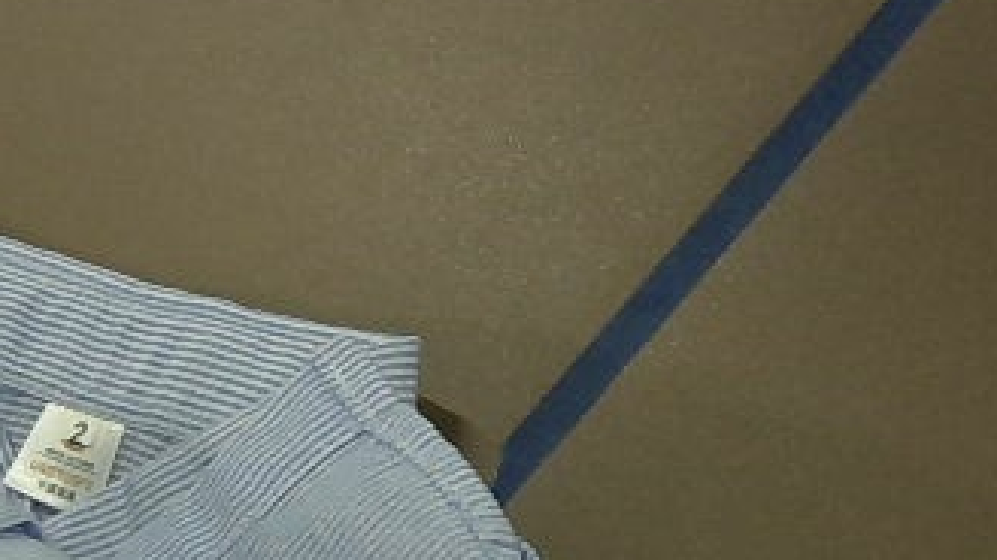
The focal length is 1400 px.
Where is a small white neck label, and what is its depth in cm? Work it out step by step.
Pixel: (62, 464)
Edge pixels: (43, 504), (90, 411)
Size in the image = sqrt((90 - 43)^2 + (504 - 411)^2) = 104 px
True size: about 2.5 cm
Distance from the camera = focal length * true size / size in the image = 1400 * 2.5 / 104 = 33.7 cm
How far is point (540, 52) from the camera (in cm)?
33.6
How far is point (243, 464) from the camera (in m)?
0.319
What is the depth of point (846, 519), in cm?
27.8
